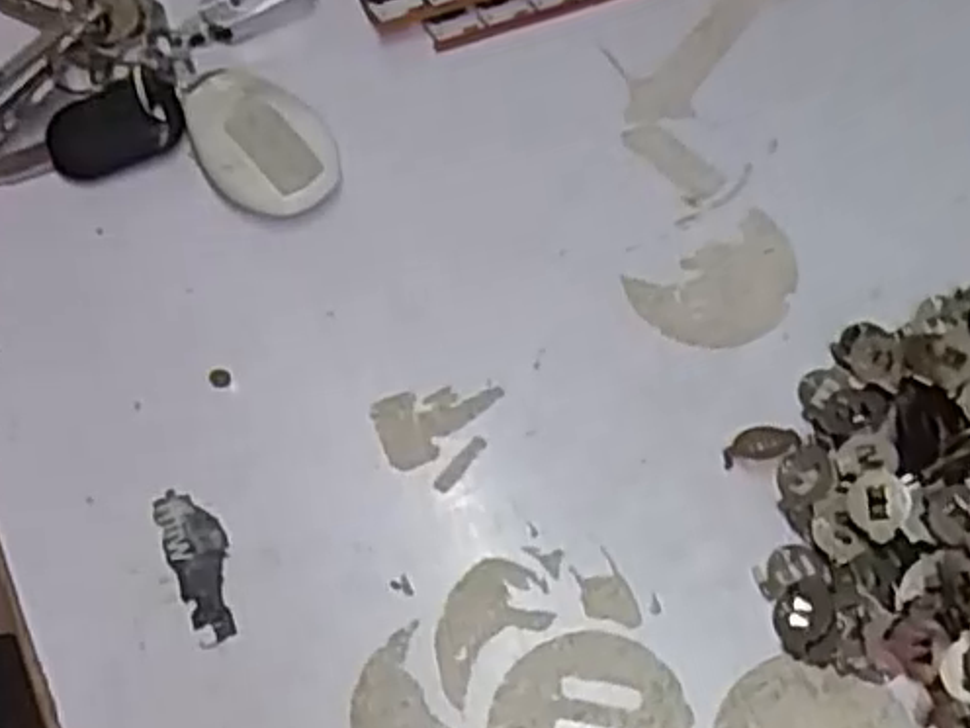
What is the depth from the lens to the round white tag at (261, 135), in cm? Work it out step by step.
Edges: (188, 144), (335, 144)
Physical span across the view ≈ 4.6 cm
Span in pixels = 335 − 188 = 147 px
Focal length ≈ 1140 px
Distance = focal length × physical span / span in pixels = 1140 × 4.6 / 147 = 35.7 cm
